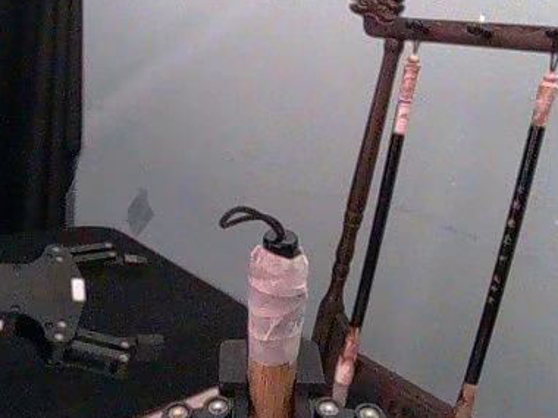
which one is more distant pixel x=375, y=50 or pixel x=319, y=401
pixel x=375, y=50
I need the actual distance from pixel x=347, y=122 to pixel x=375, y=50, not the on-screen one. Measure in cm.
about 7.8 cm
Work out how far pixel x=147, y=204 is from the camera's viewpoint. Measure in cm.
about 86.3 cm
How far away from the viewer does pixel x=28, y=8 sit (cm)?
about 90.6 cm
How far does pixel x=542, y=191 lie from the point of view of this shot (cm)?
about 48.0 cm
what's the real distance pixel x=319, y=401 to pixel x=28, y=8
Measure in cm.
about 95.0 cm
